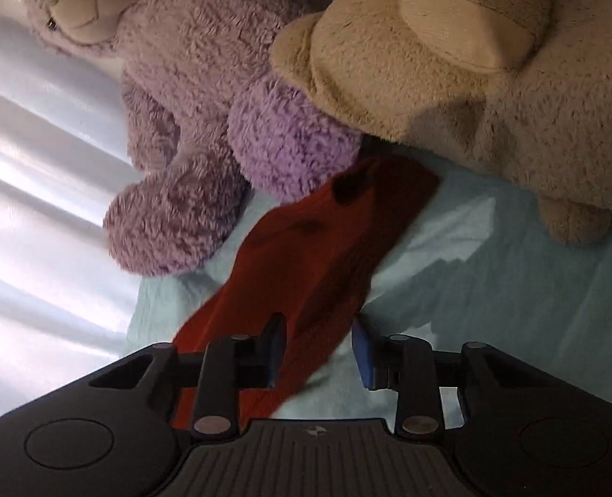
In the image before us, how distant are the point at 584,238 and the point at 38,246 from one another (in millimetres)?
579

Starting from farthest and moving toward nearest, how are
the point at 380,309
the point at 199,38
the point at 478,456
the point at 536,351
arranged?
1. the point at 199,38
2. the point at 380,309
3. the point at 536,351
4. the point at 478,456

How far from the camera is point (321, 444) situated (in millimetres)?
53

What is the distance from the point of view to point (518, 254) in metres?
0.120

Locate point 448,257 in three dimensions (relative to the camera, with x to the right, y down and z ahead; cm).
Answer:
(6.3, 0.5, 14.5)

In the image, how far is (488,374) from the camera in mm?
69

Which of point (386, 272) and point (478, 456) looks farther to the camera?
point (386, 272)

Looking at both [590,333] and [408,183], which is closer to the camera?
[590,333]

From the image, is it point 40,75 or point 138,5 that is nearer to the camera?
point 138,5

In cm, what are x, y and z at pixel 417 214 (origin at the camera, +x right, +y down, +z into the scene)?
(5.5, -1.6, 16.5)

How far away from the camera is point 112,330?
1.624 feet

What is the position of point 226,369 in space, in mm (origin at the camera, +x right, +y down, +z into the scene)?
(-19, 28, 77)

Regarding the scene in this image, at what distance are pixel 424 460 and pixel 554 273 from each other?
0.320ft

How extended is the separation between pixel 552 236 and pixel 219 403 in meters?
0.125

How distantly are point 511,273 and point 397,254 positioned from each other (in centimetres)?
5.9

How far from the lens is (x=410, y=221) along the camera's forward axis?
0.547ft

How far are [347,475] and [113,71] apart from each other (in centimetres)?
56.2

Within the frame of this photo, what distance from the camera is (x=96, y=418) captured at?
5.2 cm

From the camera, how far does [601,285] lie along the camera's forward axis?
90mm

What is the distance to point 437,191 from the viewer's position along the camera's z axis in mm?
161

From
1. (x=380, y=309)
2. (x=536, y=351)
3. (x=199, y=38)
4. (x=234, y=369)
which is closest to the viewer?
(x=234, y=369)

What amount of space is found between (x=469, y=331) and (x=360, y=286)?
0.062 meters

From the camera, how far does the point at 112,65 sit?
0.408 meters
